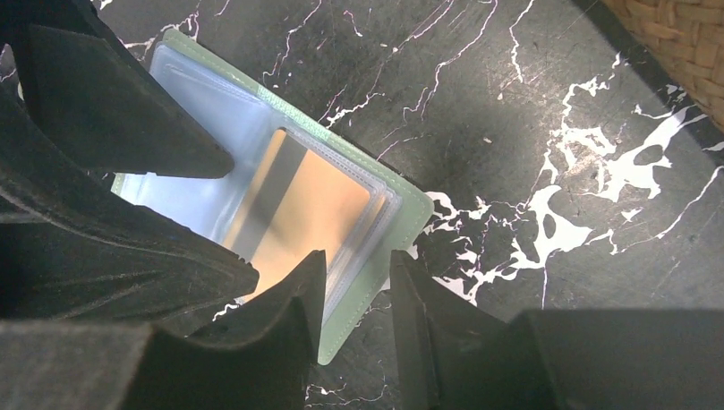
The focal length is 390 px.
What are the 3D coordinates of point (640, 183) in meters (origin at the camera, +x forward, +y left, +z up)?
(0.145, -0.105, 0.008)

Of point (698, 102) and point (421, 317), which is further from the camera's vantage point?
point (698, 102)

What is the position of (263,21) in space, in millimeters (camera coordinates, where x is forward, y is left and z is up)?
(181, 46, 86)

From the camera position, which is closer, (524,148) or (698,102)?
(698,102)

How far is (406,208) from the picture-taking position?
17.6 centimetres

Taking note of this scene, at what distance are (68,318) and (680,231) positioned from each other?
0.207 m

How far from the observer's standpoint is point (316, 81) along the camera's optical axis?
0.178m

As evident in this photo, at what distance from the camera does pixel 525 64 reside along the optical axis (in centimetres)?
15.0

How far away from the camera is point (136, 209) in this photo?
0.346 feet

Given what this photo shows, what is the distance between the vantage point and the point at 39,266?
100 millimetres

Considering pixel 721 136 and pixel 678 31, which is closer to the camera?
pixel 678 31

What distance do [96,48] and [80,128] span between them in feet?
0.114

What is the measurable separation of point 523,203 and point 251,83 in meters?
0.136

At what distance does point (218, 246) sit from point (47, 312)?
49mm

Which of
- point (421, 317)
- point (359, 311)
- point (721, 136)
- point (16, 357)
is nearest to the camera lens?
point (16, 357)

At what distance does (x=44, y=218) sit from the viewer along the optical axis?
0.258ft

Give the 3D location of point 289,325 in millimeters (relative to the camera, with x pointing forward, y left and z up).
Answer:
(76, 14, -24)

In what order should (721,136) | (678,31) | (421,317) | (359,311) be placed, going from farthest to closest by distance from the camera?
(359,311)
(721,136)
(678,31)
(421,317)

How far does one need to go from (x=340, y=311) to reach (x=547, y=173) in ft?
0.376

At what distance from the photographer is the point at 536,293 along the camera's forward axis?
0.540 ft

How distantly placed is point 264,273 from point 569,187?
5.63 inches

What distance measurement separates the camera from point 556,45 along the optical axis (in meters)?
0.146

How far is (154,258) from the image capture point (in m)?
0.114
